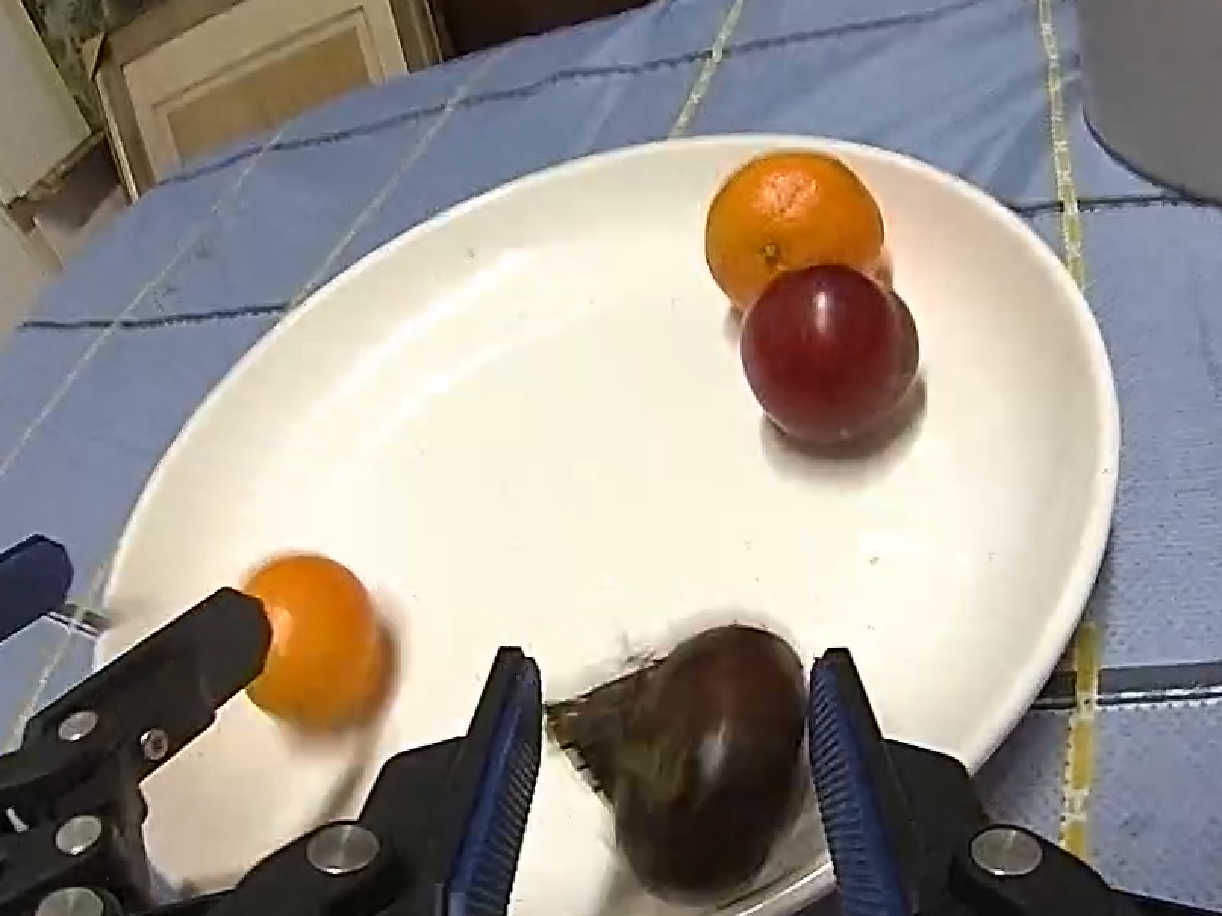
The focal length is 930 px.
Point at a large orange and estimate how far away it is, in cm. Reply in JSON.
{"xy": [789, 211], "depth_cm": 22.3}
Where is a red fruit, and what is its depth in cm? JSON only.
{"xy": [832, 361], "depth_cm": 19.3}
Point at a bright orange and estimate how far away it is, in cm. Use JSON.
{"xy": [327, 668], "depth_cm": 19.2}
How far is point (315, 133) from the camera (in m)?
0.544
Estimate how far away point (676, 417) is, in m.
0.244
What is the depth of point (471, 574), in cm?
23.1
